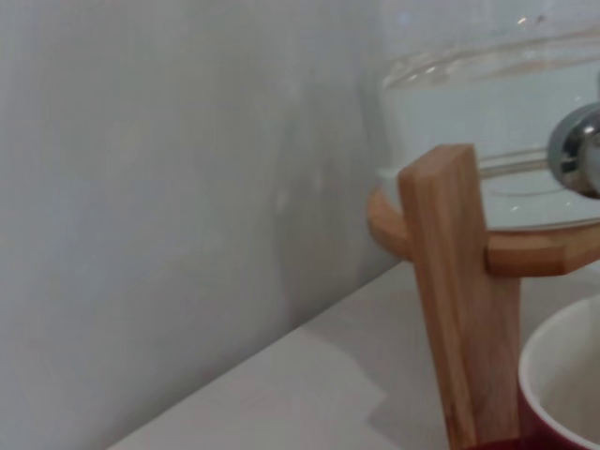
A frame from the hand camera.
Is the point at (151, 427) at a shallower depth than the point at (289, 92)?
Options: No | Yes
Yes
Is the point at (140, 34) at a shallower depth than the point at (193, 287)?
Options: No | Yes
Yes
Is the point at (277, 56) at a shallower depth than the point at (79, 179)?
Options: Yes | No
No
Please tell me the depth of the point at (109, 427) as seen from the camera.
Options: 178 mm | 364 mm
364 mm
